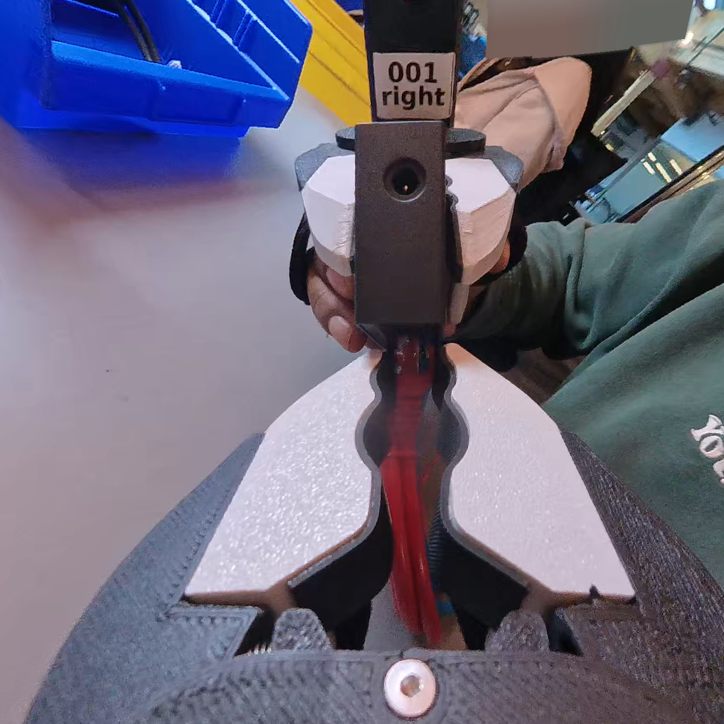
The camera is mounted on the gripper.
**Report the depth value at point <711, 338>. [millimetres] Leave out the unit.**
254

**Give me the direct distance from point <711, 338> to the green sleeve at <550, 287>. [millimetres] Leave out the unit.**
152

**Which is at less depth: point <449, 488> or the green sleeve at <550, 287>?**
point <449, 488>

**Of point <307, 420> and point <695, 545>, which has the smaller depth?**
point <307, 420>

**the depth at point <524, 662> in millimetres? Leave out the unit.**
48

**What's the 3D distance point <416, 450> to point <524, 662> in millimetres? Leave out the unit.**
77

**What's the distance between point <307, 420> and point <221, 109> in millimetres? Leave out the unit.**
304

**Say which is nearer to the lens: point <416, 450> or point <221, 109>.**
point <416, 450>

